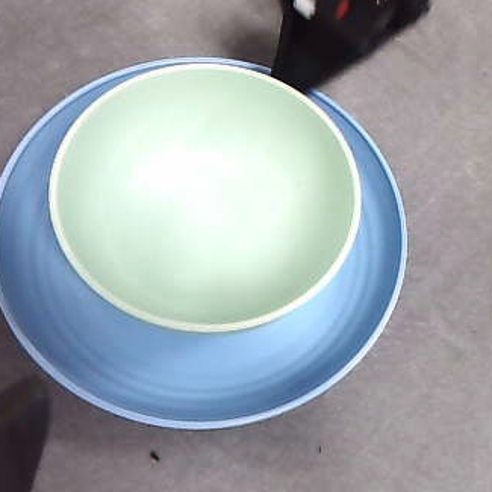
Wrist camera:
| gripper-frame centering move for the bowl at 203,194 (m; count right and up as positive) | [-0.052, -0.034] |
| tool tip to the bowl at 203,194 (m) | 0.230 |
